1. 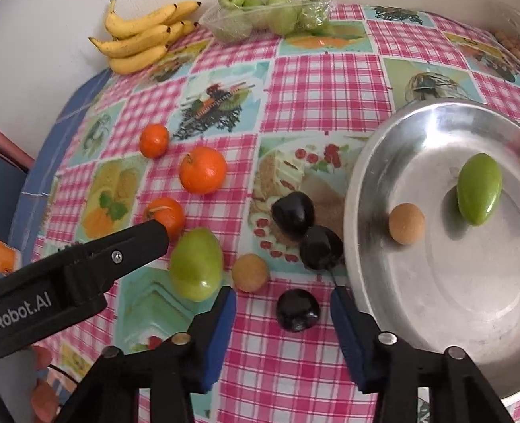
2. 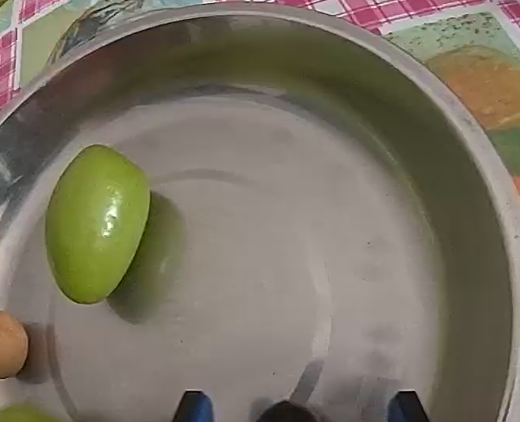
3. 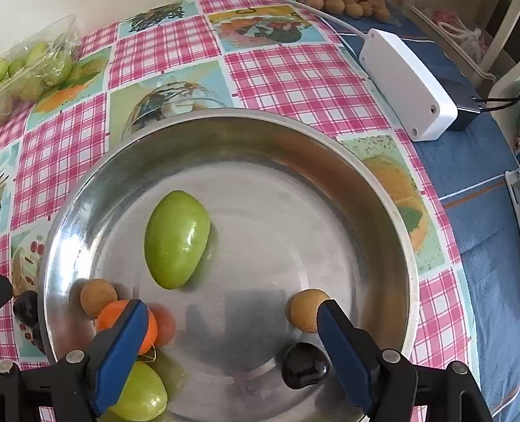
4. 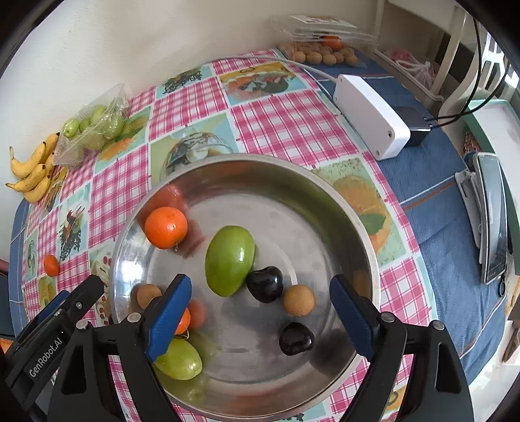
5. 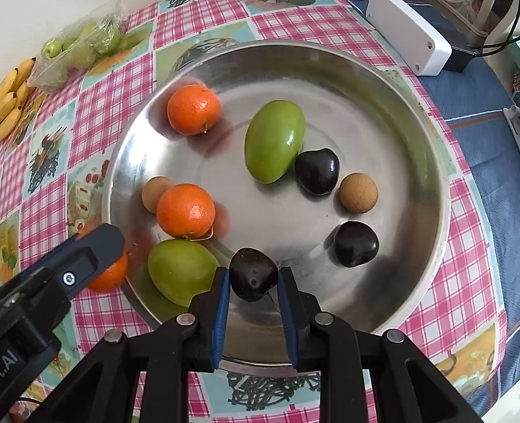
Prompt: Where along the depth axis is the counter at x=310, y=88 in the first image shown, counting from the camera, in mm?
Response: 223 mm

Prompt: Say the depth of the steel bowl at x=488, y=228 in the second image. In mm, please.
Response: 125 mm

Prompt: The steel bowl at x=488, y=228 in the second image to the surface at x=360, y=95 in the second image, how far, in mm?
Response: 68 mm

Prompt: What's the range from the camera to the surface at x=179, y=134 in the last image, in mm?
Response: 183 mm

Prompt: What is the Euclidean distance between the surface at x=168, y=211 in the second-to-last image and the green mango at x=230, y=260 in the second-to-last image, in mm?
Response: 72 mm

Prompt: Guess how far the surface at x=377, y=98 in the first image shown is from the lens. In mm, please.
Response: 197 mm

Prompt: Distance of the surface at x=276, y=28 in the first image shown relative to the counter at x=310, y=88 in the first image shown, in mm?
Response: 137 mm

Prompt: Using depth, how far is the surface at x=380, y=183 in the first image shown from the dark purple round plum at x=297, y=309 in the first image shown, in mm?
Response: 100 mm

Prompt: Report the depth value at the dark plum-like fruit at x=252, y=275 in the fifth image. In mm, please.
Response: 117 mm

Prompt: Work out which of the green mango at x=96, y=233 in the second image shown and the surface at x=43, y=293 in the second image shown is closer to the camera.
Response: the green mango at x=96, y=233 in the second image shown

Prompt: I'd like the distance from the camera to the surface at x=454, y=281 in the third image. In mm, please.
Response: 158 mm

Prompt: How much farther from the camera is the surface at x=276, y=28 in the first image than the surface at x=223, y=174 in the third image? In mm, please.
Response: 83 mm

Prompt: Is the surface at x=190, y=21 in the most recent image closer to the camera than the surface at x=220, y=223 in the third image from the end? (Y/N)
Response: N

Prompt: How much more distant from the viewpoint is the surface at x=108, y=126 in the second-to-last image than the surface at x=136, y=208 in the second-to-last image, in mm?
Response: 59 mm

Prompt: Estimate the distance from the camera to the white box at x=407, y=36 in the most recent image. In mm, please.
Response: 156 mm

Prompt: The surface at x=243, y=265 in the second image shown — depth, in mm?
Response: 170 mm

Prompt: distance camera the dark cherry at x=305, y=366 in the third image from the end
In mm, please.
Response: 123 mm

